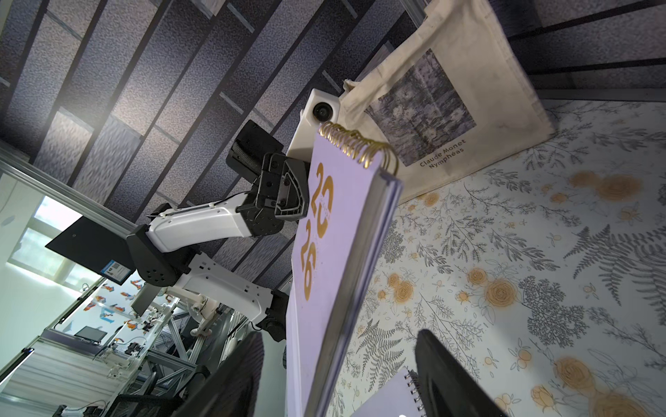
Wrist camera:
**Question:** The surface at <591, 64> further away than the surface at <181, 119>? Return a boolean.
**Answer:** false

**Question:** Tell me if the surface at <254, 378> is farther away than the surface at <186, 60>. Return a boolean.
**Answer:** false

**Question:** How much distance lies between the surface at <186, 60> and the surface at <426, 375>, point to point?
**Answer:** 77.8 centimetres

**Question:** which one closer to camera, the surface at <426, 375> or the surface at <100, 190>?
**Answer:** the surface at <426, 375>

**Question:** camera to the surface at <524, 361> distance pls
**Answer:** 28.0 centimetres

